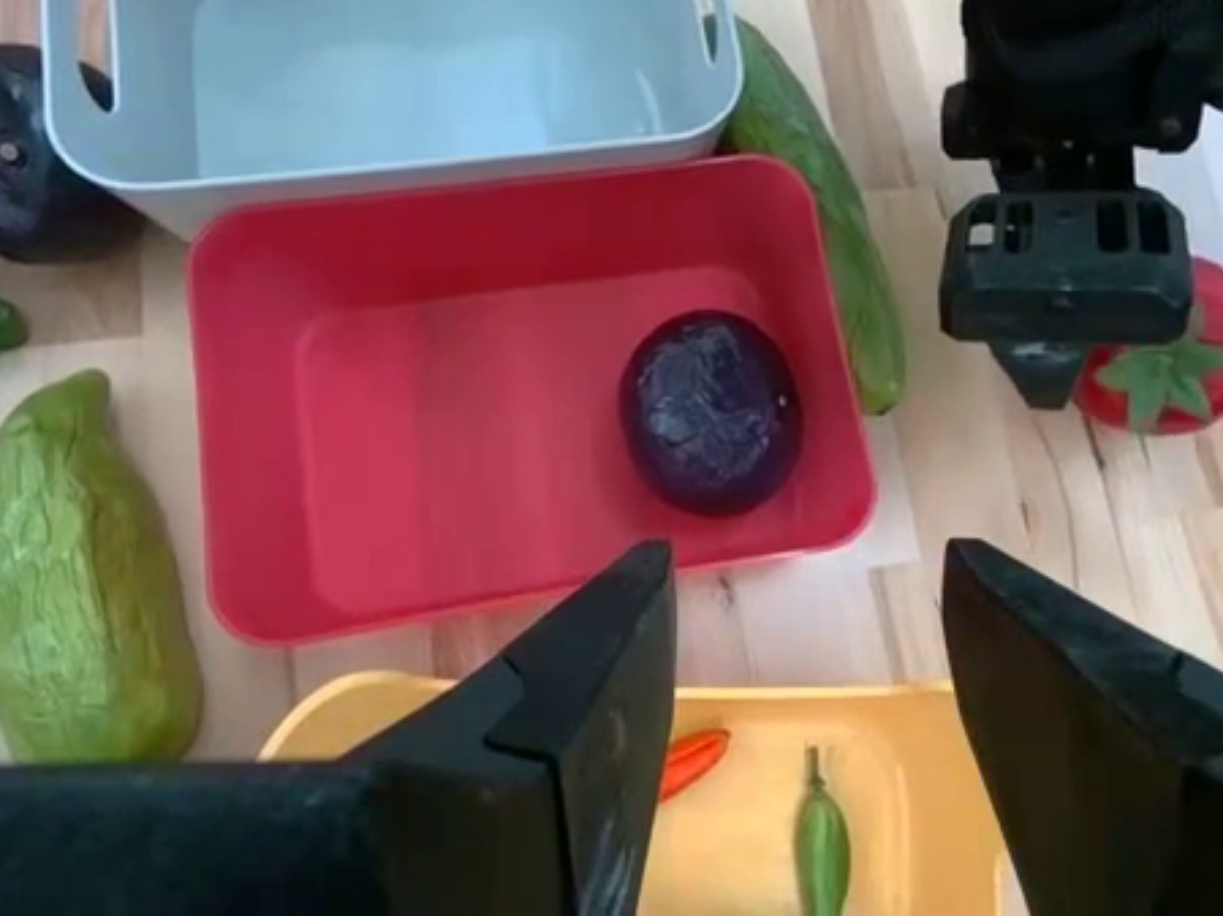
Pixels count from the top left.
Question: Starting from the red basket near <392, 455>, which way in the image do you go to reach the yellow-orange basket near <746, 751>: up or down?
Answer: down

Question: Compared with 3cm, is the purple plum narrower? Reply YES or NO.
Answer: NO

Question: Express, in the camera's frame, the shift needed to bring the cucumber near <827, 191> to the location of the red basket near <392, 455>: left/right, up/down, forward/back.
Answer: 15.2cm left, 9.2cm down, 0.1cm back

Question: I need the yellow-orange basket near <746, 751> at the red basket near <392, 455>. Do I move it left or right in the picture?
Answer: left

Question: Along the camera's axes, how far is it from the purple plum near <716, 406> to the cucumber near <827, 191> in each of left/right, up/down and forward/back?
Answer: 3.8cm right, 7.6cm up, 3.8cm forward

